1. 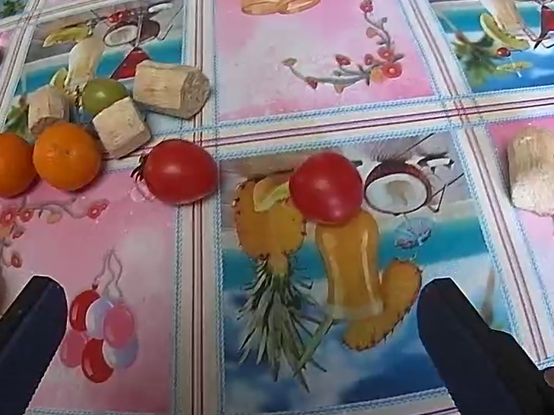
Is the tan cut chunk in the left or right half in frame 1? Left
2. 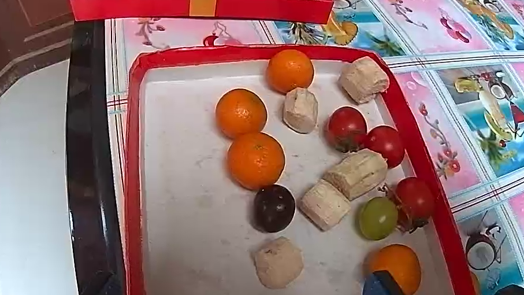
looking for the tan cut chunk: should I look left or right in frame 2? Right
